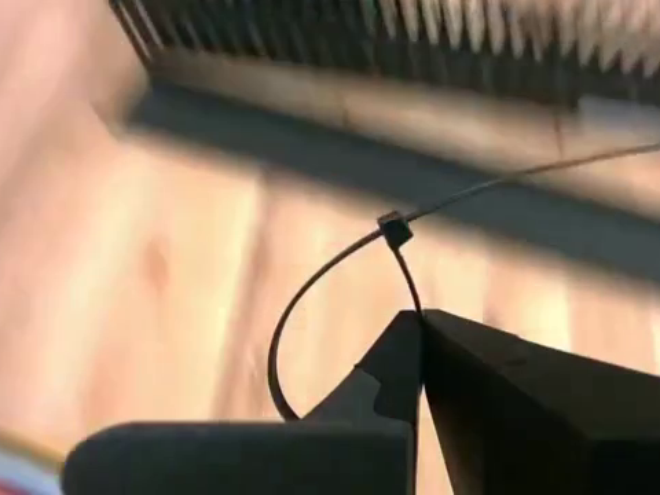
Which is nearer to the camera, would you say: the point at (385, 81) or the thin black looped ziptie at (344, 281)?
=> thin black looped ziptie at (344, 281)
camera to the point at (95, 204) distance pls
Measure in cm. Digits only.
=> 27.9
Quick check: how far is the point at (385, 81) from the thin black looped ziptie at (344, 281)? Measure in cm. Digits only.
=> 14.2
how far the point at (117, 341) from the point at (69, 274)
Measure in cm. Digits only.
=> 5.2
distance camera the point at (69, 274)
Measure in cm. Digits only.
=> 26.2
